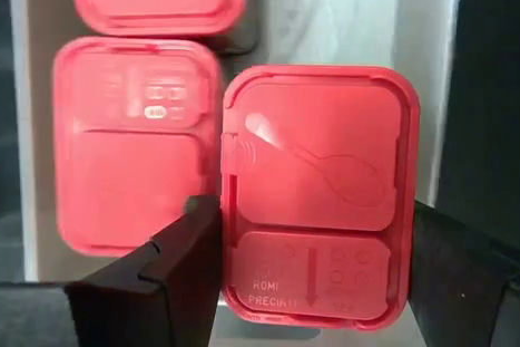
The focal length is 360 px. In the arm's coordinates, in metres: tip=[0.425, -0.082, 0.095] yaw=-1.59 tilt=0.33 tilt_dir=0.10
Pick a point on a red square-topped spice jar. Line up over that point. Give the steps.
Red square-topped spice jar: pixel (320, 191)
Spot straight below the gripper: (306, 212)
Offset right in the picture ≈ 0.003 m
Offset up in the picture ≈ 0.009 m
Picture right, in the arm's axes = (cos(yaw), sin(yaw)) = (cos(-1.59), sin(-1.59)) = (-0.019, -1.000)
Picture up, in the arm's axes = (-sin(yaw), cos(yaw)) = (1.000, -0.019)
Move = offset right × picture right + offset up × picture up = 0.003 × (-0.019, -1.000) + 0.009 × (1.000, -0.019) = (0.009, -0.003) m
New position = tip + move = (0.425, -0.082) + (0.009, -0.003) = (0.434, -0.085) m
Length of the move = √(0.009² + (-0.003)²) = 0.009 m
Already lined up (within 0.02 m)? 0.009 < 0.02, so yes
